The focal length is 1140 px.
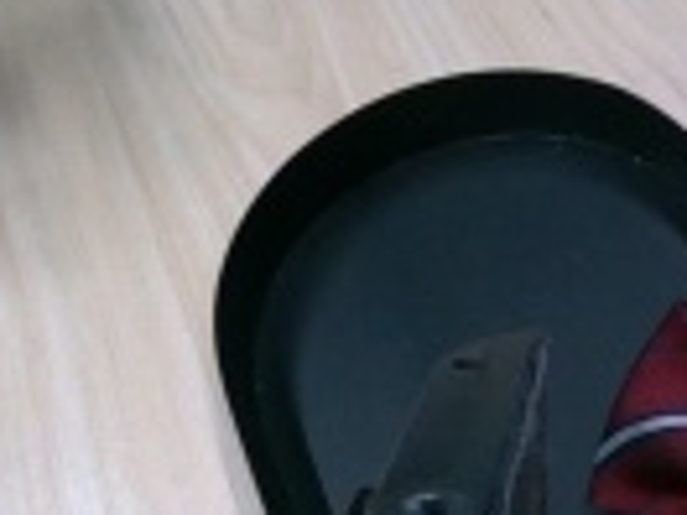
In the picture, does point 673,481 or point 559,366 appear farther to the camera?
point 559,366

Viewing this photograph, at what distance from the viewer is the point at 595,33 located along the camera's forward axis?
0.405m

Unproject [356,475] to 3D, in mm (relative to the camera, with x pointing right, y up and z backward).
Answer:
(4, -61, -322)

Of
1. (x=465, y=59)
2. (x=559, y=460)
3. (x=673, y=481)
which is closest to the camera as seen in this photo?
(x=673, y=481)

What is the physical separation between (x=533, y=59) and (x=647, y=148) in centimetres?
7.1

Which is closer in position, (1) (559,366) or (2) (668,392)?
(2) (668,392)

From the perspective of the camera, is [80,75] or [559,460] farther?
[80,75]

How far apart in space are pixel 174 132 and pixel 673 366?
221 millimetres

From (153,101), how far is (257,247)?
0.332ft

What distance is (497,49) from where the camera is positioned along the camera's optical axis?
41.1cm

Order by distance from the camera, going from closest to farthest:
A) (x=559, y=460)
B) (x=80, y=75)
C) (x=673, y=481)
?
(x=673, y=481) → (x=559, y=460) → (x=80, y=75)

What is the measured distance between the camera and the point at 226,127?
0.420 meters

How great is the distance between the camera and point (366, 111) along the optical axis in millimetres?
365

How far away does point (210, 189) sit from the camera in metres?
0.404

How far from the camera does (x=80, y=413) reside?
0.362 metres

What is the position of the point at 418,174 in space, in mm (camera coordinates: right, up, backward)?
(26, 27, -380)

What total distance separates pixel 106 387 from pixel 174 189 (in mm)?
77

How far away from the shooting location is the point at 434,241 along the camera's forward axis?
14.34 inches

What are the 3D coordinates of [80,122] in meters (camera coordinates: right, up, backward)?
(-0.089, 0.047, -0.438)

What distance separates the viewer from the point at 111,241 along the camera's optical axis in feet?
1.315

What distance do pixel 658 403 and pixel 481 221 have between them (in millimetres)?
114

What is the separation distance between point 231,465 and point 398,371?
5.4 cm

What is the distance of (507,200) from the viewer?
36.6 cm
